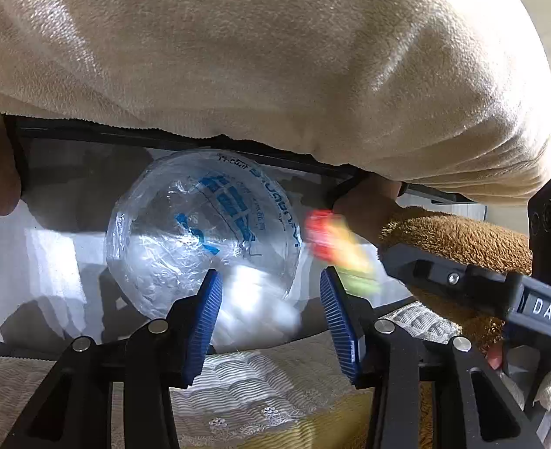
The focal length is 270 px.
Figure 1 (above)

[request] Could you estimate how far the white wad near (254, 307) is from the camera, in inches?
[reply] 16.0 inches.
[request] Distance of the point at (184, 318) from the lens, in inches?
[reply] 3.4 inches.
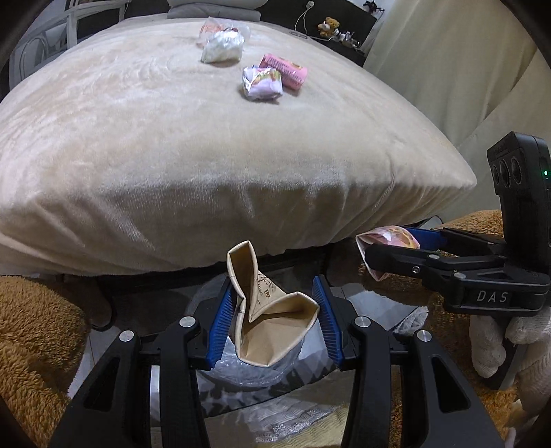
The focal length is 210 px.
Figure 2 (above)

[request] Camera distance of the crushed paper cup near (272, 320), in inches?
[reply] 4.6 inches.
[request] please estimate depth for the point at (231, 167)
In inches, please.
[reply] 6.4 inches.
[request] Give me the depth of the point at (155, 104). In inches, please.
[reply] 6.1 inches.
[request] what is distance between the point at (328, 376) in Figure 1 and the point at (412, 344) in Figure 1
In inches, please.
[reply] 12.1 inches.
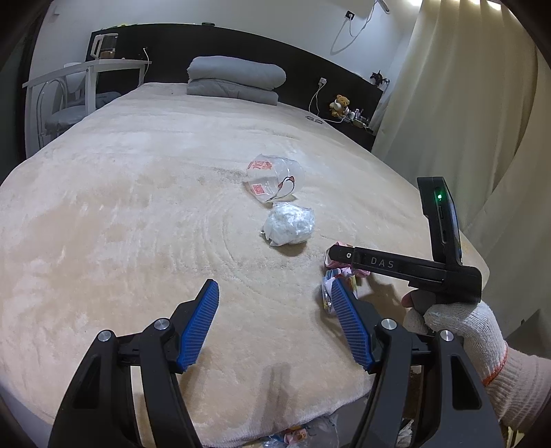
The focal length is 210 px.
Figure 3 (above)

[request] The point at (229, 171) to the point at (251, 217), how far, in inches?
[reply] 4.5 inches.
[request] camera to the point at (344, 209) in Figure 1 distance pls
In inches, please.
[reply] 20.7 inches.
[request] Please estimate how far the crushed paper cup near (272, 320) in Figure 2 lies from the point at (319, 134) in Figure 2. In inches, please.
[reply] 7.4 inches.
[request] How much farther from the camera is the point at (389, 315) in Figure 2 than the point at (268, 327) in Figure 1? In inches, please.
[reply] 5.2 inches.
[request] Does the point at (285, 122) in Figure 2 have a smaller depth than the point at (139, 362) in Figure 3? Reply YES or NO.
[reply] NO.
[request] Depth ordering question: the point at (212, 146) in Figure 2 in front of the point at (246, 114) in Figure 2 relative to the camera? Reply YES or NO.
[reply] YES.
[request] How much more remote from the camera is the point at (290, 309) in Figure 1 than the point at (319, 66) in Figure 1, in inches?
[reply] 18.8 inches.
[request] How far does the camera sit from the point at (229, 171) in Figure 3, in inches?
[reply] 14.0 inches.
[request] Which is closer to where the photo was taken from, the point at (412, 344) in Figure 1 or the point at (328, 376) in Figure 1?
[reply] The point at (412, 344) in Figure 1.
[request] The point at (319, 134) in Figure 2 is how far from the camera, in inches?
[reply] 8.3 inches.
